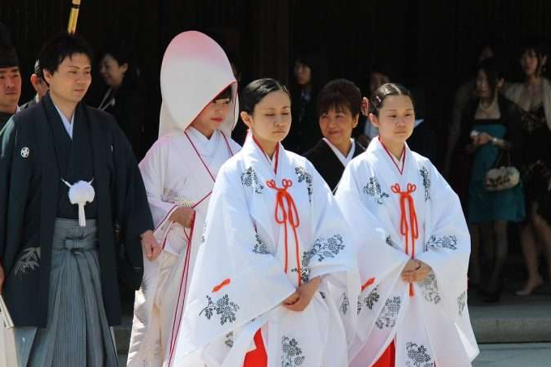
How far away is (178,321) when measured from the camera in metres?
12.1

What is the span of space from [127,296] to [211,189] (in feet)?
17.4

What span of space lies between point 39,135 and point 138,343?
201cm

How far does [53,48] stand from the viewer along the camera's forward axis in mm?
10804

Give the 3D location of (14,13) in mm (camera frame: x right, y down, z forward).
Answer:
(-1960, -1280, 17592)

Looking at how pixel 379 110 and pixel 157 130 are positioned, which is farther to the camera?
pixel 157 130

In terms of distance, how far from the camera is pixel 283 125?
1084cm

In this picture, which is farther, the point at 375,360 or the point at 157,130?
the point at 157,130

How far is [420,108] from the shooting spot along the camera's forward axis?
16667 millimetres

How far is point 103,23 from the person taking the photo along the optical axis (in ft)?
58.6

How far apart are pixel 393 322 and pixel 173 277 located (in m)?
1.33

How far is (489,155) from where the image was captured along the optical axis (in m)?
17.2

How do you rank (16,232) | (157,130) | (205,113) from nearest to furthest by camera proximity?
(16,232)
(205,113)
(157,130)

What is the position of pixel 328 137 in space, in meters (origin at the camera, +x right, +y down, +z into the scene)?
(0.29, -0.25, 12.78)

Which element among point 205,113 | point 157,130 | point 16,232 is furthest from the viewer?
point 157,130

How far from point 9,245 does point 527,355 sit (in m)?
5.59

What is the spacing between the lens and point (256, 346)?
1067cm

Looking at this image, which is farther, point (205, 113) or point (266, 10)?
point (266, 10)

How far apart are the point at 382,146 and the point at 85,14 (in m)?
6.44

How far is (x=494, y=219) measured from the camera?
17.3 metres

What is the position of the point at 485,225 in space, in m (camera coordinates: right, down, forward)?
(1.58, 0.32, 17.63)

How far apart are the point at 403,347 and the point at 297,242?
106cm

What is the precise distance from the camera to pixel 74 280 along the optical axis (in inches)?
418
